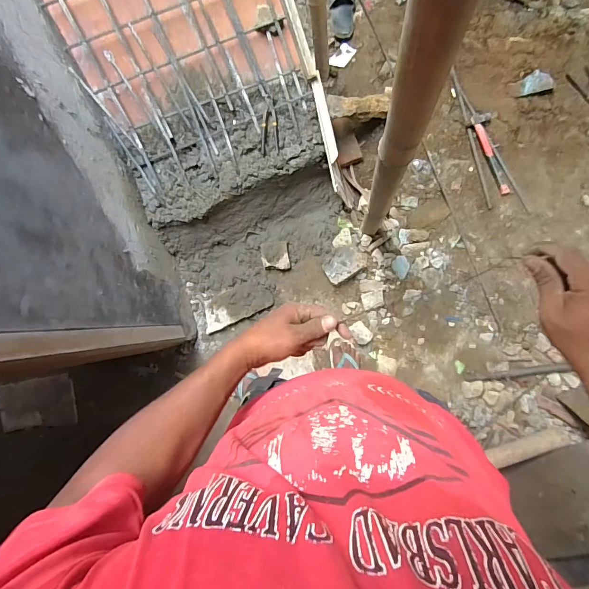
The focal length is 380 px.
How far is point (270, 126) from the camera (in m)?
1.314
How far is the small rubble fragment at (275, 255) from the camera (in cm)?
147.3
